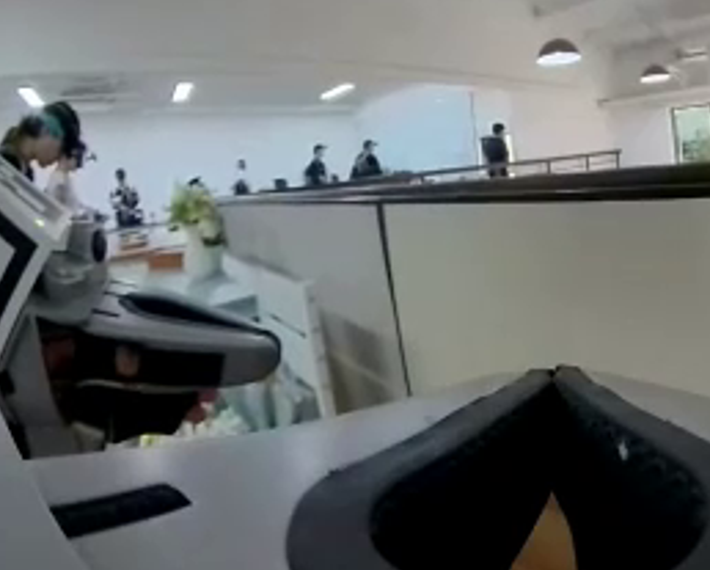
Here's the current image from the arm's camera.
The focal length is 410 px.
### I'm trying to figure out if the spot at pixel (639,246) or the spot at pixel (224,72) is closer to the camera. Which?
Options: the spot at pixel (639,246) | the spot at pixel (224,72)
the spot at pixel (639,246)

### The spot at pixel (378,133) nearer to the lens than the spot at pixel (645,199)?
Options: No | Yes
No

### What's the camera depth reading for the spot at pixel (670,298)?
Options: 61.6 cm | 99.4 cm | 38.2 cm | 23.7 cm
38.2 cm

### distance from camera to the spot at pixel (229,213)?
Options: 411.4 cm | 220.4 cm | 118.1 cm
220.4 cm

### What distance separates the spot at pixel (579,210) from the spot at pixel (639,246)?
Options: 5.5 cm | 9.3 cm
9.3 cm

